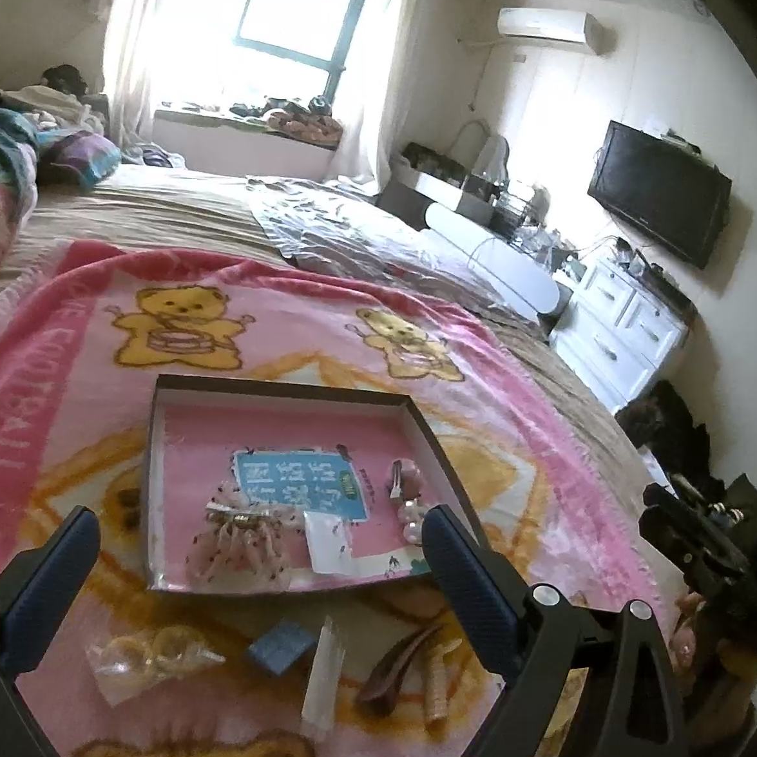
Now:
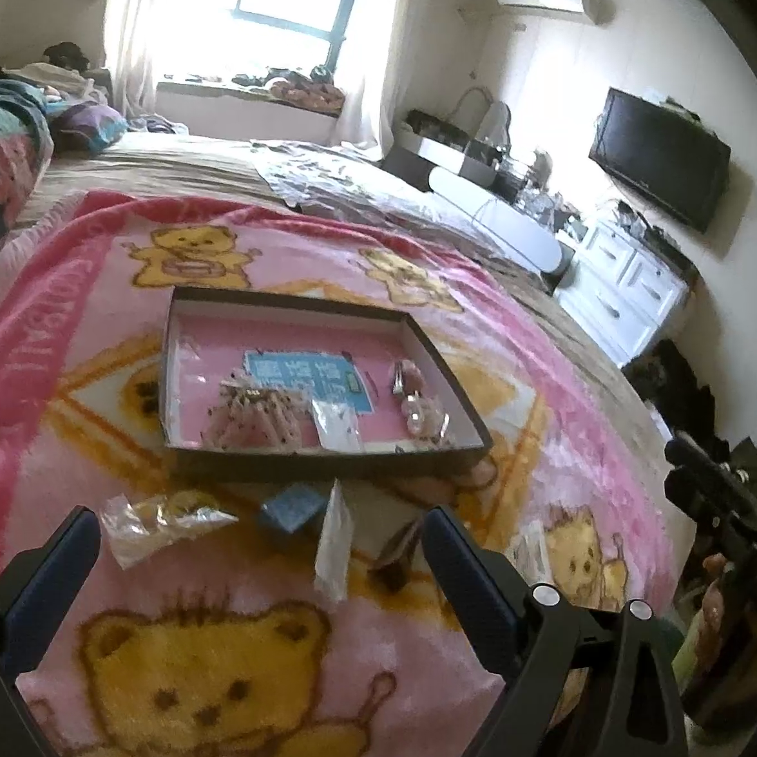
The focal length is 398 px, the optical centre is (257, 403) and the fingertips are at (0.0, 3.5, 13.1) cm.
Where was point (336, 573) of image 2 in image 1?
[324, 710]
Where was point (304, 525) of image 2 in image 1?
[292, 664]
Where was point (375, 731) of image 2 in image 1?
out of view
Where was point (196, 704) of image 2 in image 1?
out of view
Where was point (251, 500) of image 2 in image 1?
[239, 631]
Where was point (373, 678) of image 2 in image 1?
out of view
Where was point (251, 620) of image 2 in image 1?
[239, 748]
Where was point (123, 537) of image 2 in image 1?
[110, 675]
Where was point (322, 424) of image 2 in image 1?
[314, 544]
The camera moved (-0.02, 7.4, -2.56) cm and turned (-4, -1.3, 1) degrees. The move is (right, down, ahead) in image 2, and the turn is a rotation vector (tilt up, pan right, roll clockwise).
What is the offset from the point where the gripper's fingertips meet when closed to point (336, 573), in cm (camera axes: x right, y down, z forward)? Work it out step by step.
Match in image 1: (324, 710)
Lens distortion: too large to triangulate
Depth ≈ 23.2 cm
Right of the camera ≈ 5.0 cm
Down from the camera ≈ 10.8 cm
From the fingertips = (right, down, depth) - fingertips = (5.0, 10.8, 23.2) - (0.0, 3.5, 13.1) = (5.0, 7.3, 10.1) cm
Between the fingers? no
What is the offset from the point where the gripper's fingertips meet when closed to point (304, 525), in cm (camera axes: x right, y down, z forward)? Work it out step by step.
Match in image 1: (292, 664)
Lens distortion: too large to triangulate
Depth ≈ 27.9 cm
Right of the camera ≈ 3.4 cm
Down from the camera ≈ 8.9 cm
From the fingertips = (right, down, depth) - fingertips = (3.4, 8.9, 27.9) - (0.0, 3.5, 13.1) = (3.4, 5.4, 14.8) cm
Between the fingers? no
